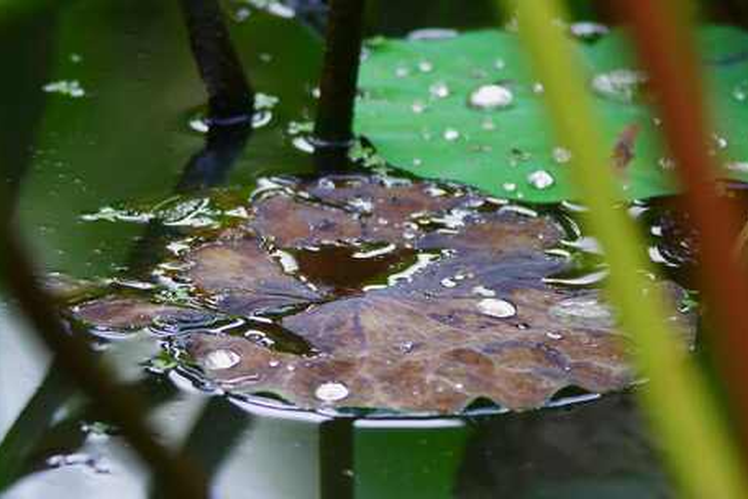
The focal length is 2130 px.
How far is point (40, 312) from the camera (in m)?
0.48
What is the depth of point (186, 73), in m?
1.16
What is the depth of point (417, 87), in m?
1.08
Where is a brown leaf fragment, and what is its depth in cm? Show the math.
Position in the image: (394, 304)
Endpoints: (74, 309), (694, 324)
Apparent size = sqrt((694 - 74)**2 + (324 - 309)**2) = 620 px
True size ~ 24.0 cm
Depth = focal length * true size / apparent size = 2130 * 24.0 / 620 = 82.5 cm
